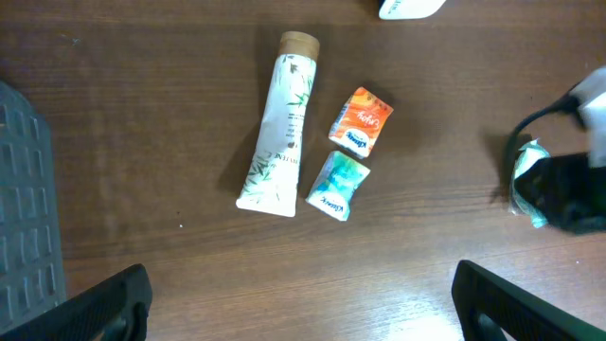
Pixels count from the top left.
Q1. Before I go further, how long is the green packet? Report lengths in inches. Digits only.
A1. 2.9

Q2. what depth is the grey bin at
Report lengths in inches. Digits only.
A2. 10.4

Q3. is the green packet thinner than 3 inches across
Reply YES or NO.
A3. YES.

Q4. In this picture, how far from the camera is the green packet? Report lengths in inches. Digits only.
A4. 14.4

